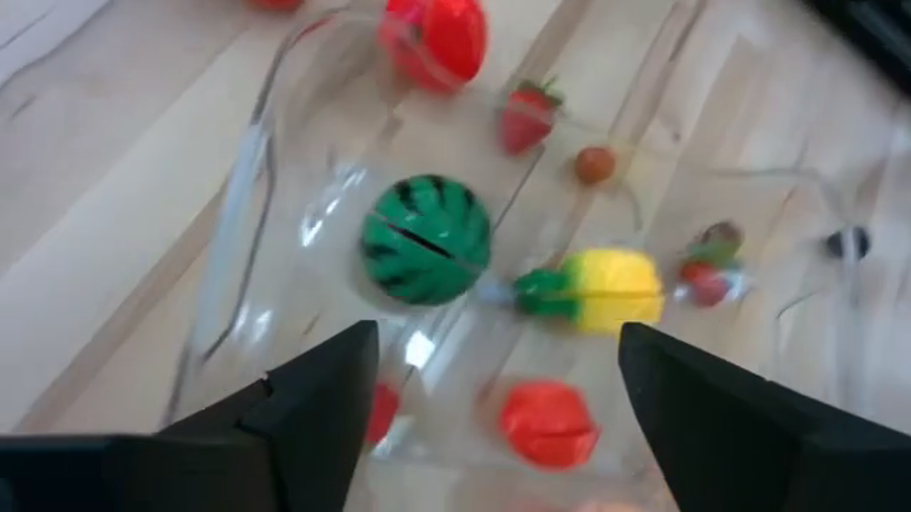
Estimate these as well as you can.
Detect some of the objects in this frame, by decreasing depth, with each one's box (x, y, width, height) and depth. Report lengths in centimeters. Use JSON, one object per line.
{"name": "small black ball", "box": [824, 226, 47, 33], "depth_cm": 35.8}
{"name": "red toy strawberry", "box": [679, 262, 53, 45], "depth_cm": 29.4}
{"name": "small orange ball", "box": [574, 146, 42, 39], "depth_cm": 28.5}
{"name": "red toy strawberry", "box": [500, 78, 64, 77], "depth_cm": 26.8}
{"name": "clear plastic container", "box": [168, 11, 693, 500], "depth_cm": 25.5}
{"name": "red toy vegetable", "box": [380, 0, 107, 92], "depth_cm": 23.8}
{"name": "yellow toy pineapple", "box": [512, 249, 151, 87], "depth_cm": 23.7}
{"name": "red toy vegetable", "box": [500, 380, 99, 89], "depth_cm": 21.6}
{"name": "green toy watermelon", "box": [362, 175, 129, 131], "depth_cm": 20.4}

